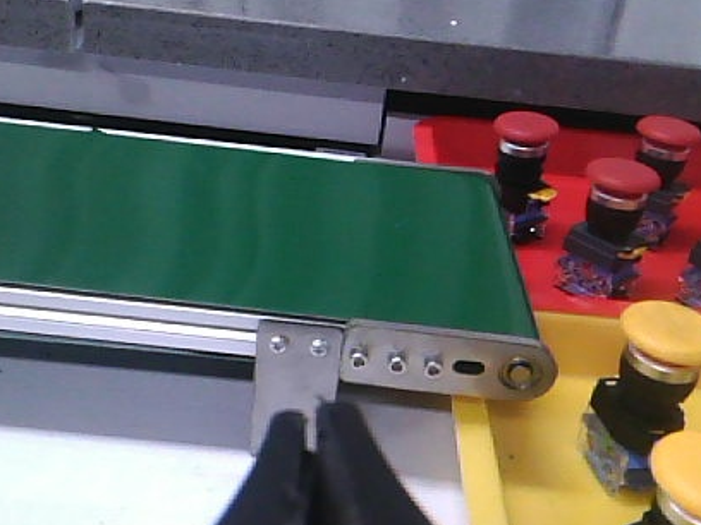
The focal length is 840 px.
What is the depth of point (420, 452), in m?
0.365
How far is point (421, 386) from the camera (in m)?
0.328
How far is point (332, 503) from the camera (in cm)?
8.7
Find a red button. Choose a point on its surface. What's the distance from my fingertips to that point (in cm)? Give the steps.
Where the fingertips would meet: pixel (328, 474), depth ≈ 11.7 cm
Red button: pixel (528, 129), depth ≈ 49.5 cm
Ahead = object depth - fingertip depth = 49.5 - 11.7 = 37.8 cm
Right of the fingertips ≈ 12.6 cm
Down from the fingertips ≈ -9.8 cm
Distance = √(ahead² + right² + down²) = √(37.8² + 12.6² + (-9.8)²) = 41.0 cm
